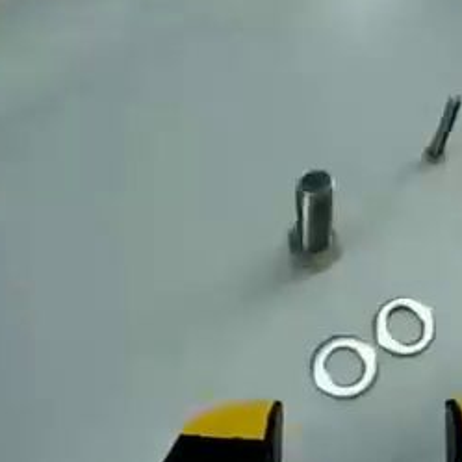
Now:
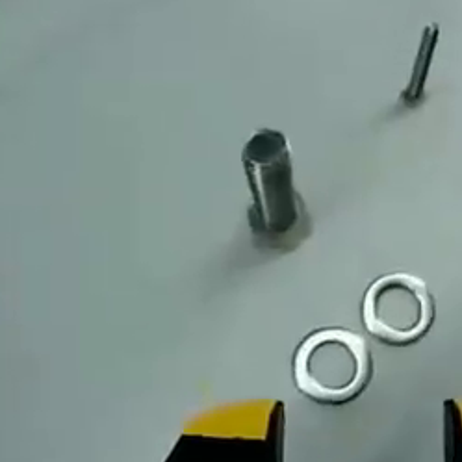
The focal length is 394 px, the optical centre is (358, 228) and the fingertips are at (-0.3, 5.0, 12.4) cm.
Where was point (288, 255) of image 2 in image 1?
[318, 274]
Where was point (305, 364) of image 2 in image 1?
[321, 365]
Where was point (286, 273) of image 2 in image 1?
[315, 290]
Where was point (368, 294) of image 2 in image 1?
[381, 312]
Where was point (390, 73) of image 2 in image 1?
[416, 131]
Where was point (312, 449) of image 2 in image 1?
[321, 438]
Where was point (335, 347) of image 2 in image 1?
[347, 353]
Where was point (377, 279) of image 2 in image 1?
[390, 301]
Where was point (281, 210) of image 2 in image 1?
[317, 236]
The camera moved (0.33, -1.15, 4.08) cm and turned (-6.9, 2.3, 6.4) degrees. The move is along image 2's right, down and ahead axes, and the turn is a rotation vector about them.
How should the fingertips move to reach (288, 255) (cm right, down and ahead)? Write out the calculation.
In image 1: (318, 274)
Lens distortion: small
With the camera's turn undone = (318, 274) rotated by (6.9, -2.3, -6.4) degrees = (305, 232)
Disparity in y = 232 − 255 = -23 px
Pixels from centre = 232 − 228 = 4 px
Depth = (focal length × move down − pixels from centre × move ahead) / disparity = (394 × (-1.15) − 4 × 4.08) / (-23) = (-453.1 − 16.32) / (-23) = -469.42 / (-23) = 20.4 cm
Right of the camera = (x − centre x) × depth / focal length = (288 − 358) × 20.4 / 394 = -3.6 cm
Down from the camera = (y − centre y) × depth / focal length = (255 − 228) × 20.4 / 394 = 1.4 cm
From the fingertips = (right, down, depth) − fingertips = (-3.6, 1.4, 20.4) − (-0.3, 5.0, 12.4) = (-3.3, -3.6, 8.0) cm
Between the fingers? no
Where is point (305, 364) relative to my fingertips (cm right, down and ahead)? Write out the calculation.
In image 1: (321, 365)
Lens distortion: small
With the camera's turn undone = (321, 365) rotated by (6.9, -2.3, -6.4) degrees = (319, 318)
Disparity in y = 318 − 364 = -46 px
Pixels from centre = 318 − 228 = 90 px
Depth = (focal length × move down − pixels from centre × move ahead) / disparity = (394 × (-1.15) − 90 × 4.08) / (-46) = (-453.1 − 367.2) / (-46) = -820.3 / (-46) = 17.8 cm
Right of the camera ≈ -2.5 cm
Down from the camera ≈ 6.4 cm
From the fingertips = (right, down, depth) − fingertips = (-2.5, 6.4, 17.8) − (-0.3, 5.0, 12.4) = (-2.2, 1.4, 5.4) cm
Between the fingers? no
